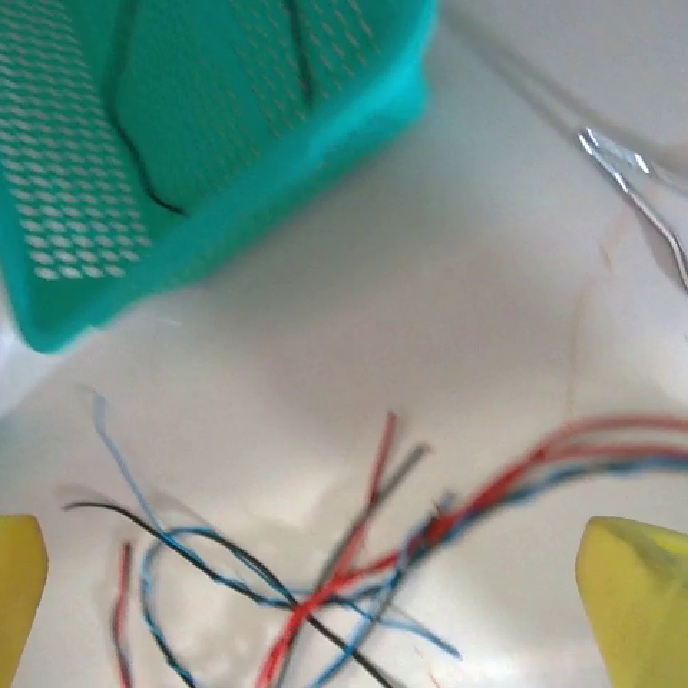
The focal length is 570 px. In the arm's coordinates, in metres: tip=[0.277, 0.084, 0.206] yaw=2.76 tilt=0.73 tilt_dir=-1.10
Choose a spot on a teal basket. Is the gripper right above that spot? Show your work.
Teal basket: pixel (142, 135)
Going straight down, the gripper lands at: (548, 415)
Offset right in the picture ≈ -0.264 m
Offset up in the picture ≈ 0.174 m
Picture right, in the arm's axes = (cos(yaw), sin(yaw)) = (cos(2.76), sin(2.76)) = (-0.928, 0.372)
Picture up, in the arm's axes = (-sin(yaw), cos(yaw)) = (-0.372, -0.928)
Move = offset right * picture right + offset up * picture up = -0.264 * (-0.928, 0.372) + 0.174 * (-0.372, -0.928) = (0.180, -0.260) m
Goal = tip + move = (0.277, 0.084) + (0.180, -0.260) = (0.457, -0.176) m
Distance to move = sqrt(0.180^2 + (-0.260)^2) = 0.316 m
Lined up (within 0.02 m)? 0.316 >= 0.02, so no
